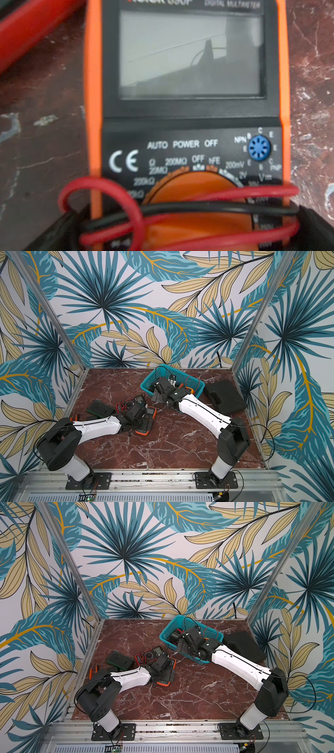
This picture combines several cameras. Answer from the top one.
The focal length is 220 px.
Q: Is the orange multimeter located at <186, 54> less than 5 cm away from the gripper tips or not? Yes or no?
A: no
